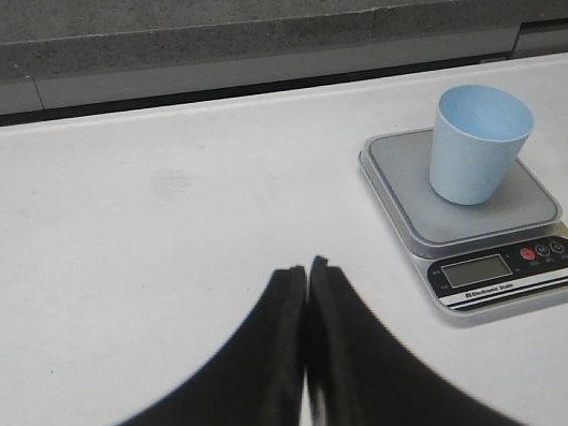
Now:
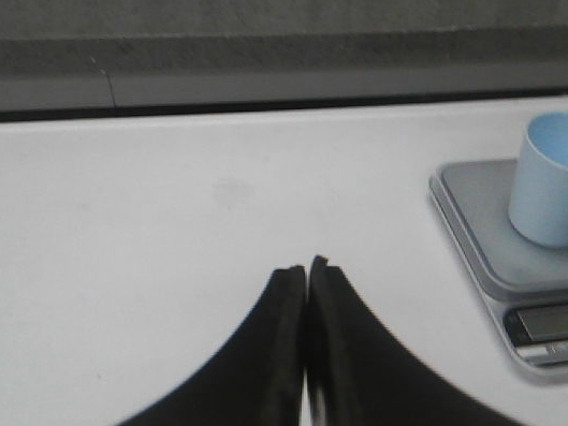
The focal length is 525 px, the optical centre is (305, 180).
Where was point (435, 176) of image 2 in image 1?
[364, 150]
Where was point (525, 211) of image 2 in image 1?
[442, 175]
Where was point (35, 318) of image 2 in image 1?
out of view
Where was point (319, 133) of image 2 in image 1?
[254, 119]
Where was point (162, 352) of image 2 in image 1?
[114, 342]
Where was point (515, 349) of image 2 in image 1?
[439, 298]
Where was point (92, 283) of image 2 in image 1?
[39, 285]
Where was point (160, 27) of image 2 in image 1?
[83, 27]
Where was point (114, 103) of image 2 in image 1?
[45, 106]
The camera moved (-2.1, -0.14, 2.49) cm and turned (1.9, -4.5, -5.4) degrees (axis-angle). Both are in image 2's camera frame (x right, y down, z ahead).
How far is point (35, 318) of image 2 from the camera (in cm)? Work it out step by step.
Match in image 1: out of view, so can't triangulate
Depth by eye ≈ 39.3 cm
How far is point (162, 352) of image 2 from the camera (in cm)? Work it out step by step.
Match in image 1: (114, 342)
Lens distortion: small
Corrected for the turn = (114, 342) rotated by (-1.9, 4.5, 5.4) degrees = (143, 340)
Shift in x = 143 − 162 = -19 px
Pixels from centre = 143 − 305 = -162 px
Depth = (focal length × move right − pixels from centre × move ahead) / shift = (525 × (-2.1) − (-162) × 2.49) / (-19) = (-1102.5 − (-403.38)) / (-19) = -699.12 / (-19) = 36.8 cm
